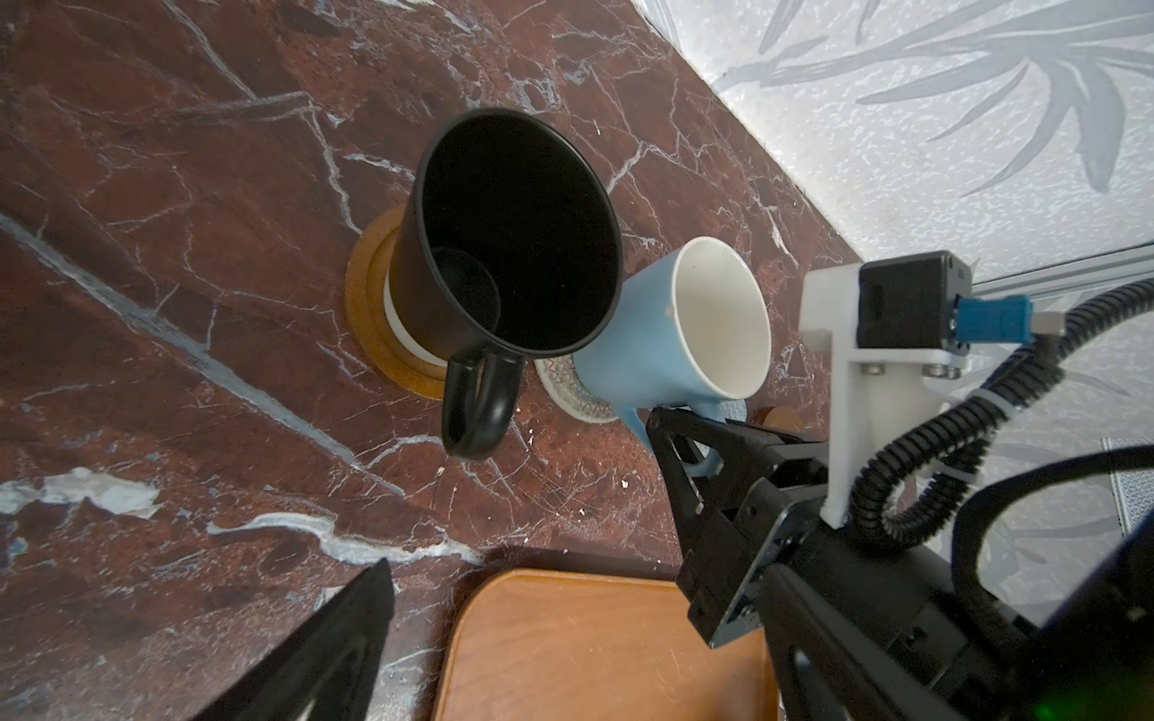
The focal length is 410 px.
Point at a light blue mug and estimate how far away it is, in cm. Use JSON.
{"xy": [650, 337], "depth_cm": 20.5}
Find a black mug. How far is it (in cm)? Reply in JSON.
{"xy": [518, 250], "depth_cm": 21.8}
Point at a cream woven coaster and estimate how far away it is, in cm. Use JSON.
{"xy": [562, 394], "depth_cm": 27.0}
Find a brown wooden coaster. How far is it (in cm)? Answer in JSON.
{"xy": [368, 299], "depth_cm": 20.8}
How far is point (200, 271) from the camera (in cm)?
17.9
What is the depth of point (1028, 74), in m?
0.429
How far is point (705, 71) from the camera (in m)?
0.480
